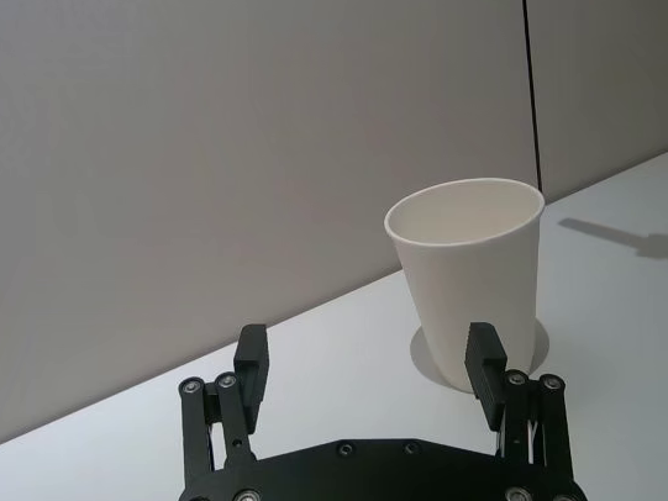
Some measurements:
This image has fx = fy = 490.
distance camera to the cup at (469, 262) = 10 inches
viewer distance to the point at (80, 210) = 14 inches
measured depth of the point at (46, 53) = 12 inches
